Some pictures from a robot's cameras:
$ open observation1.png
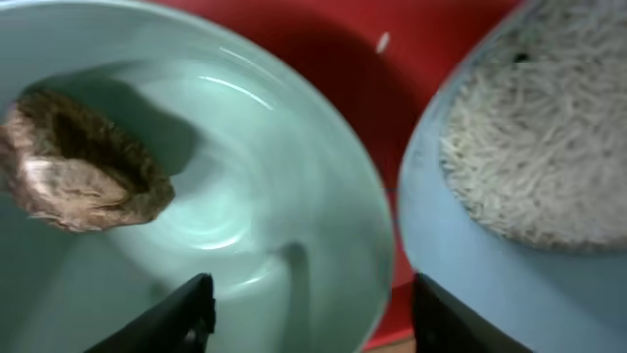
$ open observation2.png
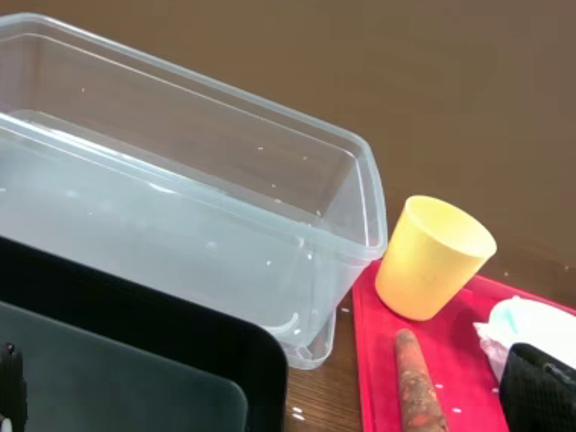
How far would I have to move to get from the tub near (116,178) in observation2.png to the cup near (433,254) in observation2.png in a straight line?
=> ~23 centimeters
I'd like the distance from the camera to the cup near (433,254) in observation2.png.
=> ~38 centimeters
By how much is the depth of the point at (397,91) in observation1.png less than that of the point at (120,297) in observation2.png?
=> 17 centimeters
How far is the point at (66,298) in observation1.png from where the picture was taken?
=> ~12 centimeters
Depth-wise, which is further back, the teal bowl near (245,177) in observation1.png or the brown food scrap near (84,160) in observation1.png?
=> The teal bowl
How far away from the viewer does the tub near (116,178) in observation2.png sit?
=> ~28 centimeters
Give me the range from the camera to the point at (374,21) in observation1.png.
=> ~10 centimeters
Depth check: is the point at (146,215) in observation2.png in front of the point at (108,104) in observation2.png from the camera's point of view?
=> Yes
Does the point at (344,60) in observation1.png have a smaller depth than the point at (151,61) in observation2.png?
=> Yes
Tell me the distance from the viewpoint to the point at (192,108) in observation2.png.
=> ~43 centimeters
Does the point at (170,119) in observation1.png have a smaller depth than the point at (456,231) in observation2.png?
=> Yes
